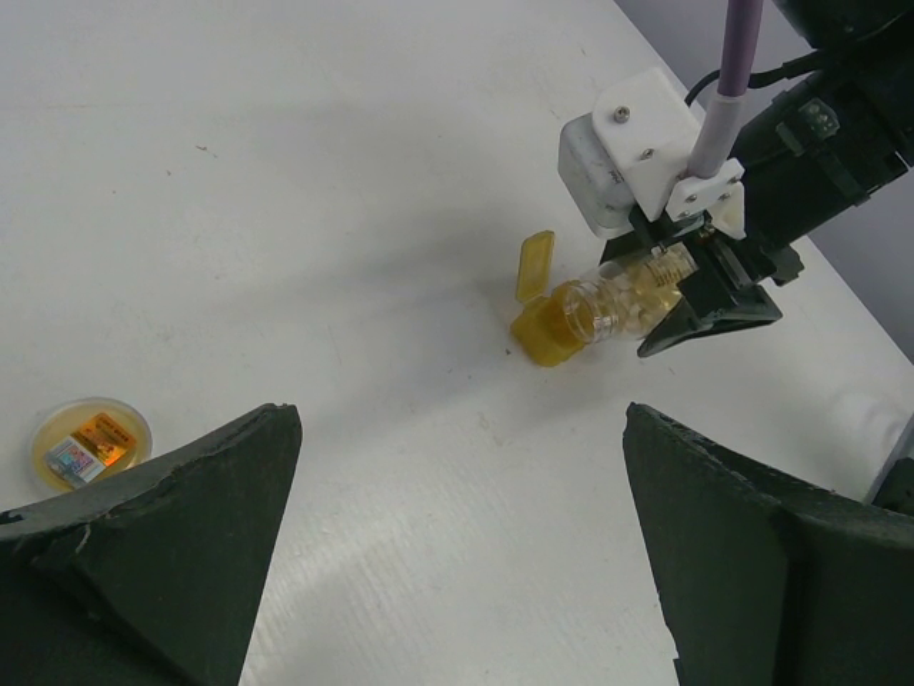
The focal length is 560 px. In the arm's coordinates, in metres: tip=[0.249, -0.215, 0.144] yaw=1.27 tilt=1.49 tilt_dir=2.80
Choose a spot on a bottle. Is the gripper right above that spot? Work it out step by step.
Bottle: pixel (626, 296)
Going straight down, the gripper lands at: (326, 536)
Offset right in the picture: about 0.139 m
Offset up in the picture: about 0.143 m
Picture right, in the arm's axes = (cos(yaw), sin(yaw)) = (cos(1.27), sin(1.27)) = (0.296, 0.955)
Picture up, in the arm's axes = (-sin(yaw), cos(yaw)) = (-0.955, 0.296)
Move = offset right * picture right + offset up * picture up = 0.139 * (0.296, 0.955) + 0.143 * (-0.955, 0.296) = (-0.095, 0.175) m
Target = tip + move = (0.249, -0.215) + (-0.095, 0.175) = (0.154, -0.040) m
Length of the move = sqrt((-0.095)^2 + 0.175^2) = 0.199 m
Lined up (within 0.02 m)? 0.199 >= 0.02, so no
